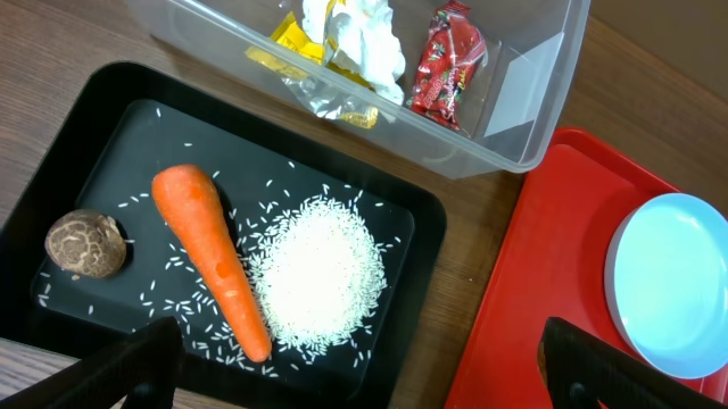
Vertically, in the gripper's view, how far is the red wrapper from the jaws' center line in cm?

5.1 centimetres up

Vertically, in the gripper's view, how far is the white tissue seen at <370, 56> from the jaws' center line in cm?

5.1 centimetres up

How close are the fingertips to the carrot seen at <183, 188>, distance-wise in cm?

19.6 centimetres

How far sideways must you move the gripper to be aligned with the bowl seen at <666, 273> in cm?

32.0 centimetres right

Measured only along the gripper's pointing direction, how far away from the fingertips is the bowl in cm?

24.6 centimetres

